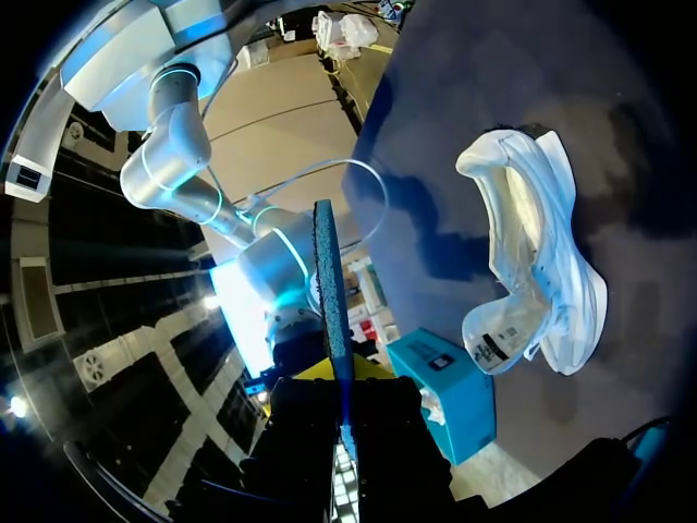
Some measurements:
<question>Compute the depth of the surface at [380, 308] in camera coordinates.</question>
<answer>6.3 feet</answer>
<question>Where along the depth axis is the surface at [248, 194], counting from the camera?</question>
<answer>6.4 feet</answer>
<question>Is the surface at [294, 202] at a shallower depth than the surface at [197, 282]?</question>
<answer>yep</answer>
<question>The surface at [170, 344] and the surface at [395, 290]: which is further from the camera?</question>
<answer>the surface at [170, 344]</answer>
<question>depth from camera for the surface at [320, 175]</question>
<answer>6.9 feet</answer>
